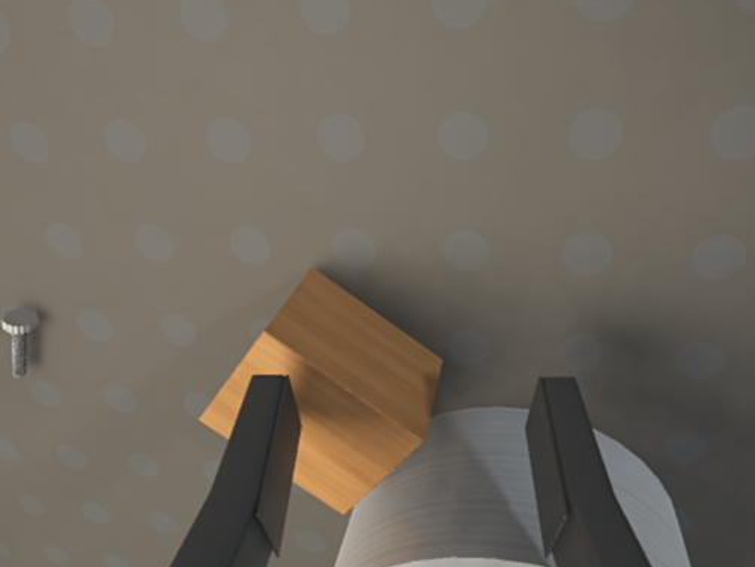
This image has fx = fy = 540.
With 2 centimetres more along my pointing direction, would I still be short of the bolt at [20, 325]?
Yes.

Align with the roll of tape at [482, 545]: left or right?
right

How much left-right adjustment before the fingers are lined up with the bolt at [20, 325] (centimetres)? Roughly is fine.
left: 13

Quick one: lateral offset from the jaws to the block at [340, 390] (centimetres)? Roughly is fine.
left: 2

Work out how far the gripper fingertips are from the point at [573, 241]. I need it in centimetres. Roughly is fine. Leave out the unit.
6

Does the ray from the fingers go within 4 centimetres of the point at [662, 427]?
No.

